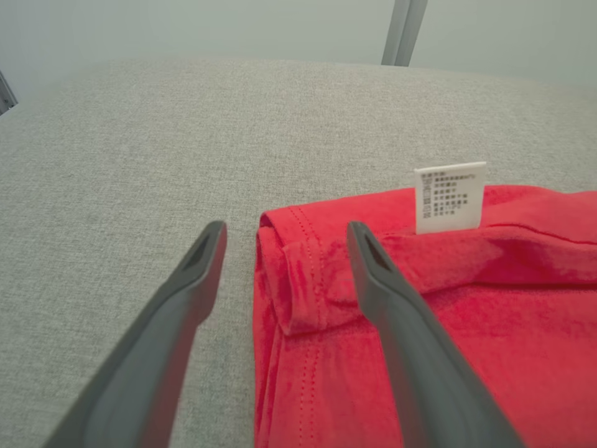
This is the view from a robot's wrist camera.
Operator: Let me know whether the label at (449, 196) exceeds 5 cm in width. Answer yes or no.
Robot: No.
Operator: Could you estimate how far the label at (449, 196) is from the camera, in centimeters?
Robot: 12.3 cm, roughly.
